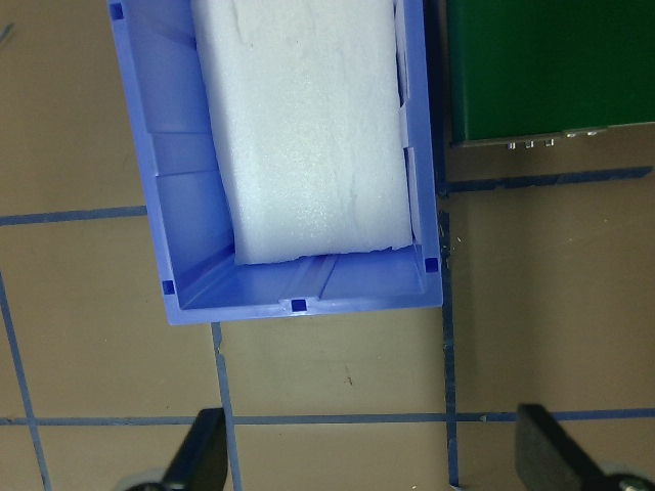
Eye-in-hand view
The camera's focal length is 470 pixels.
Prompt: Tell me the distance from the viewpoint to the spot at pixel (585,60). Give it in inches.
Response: Looks like 13.3 in.

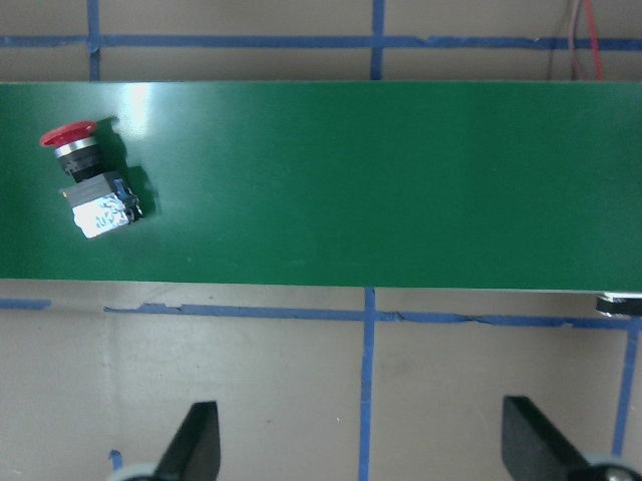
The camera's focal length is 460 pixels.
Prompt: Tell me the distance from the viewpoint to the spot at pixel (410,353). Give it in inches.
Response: Looks like 16.8 in.

